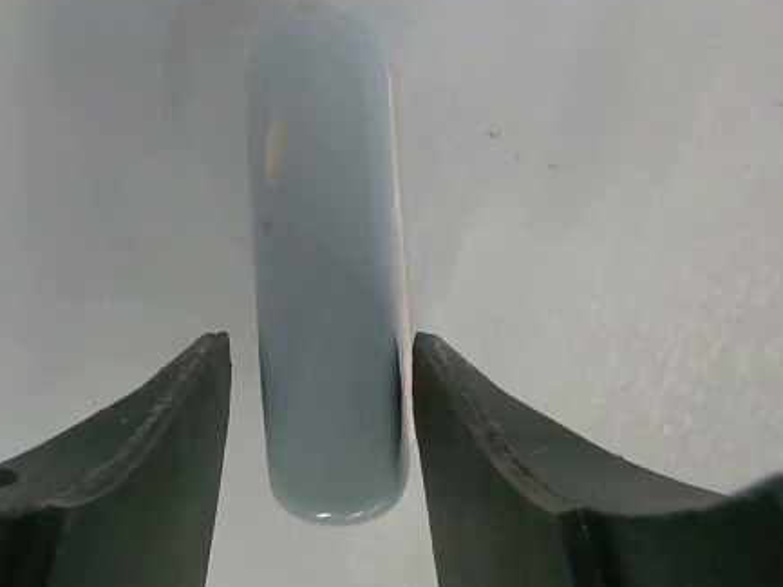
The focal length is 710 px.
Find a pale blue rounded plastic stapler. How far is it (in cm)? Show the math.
Pixel: (326, 268)
Opposite edges: (313, 11), (347, 525)
Size in pixels = sqrt((347 - 313)^2 + (525 - 11)^2) = 515 px
Actual size: about 11.4 cm
Distance from the camera = focal length * actual size / size in pixels = 710 * 11.4 / 515 = 15.7 cm
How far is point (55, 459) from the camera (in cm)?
8.1
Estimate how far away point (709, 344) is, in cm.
17.0
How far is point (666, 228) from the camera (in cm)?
16.8
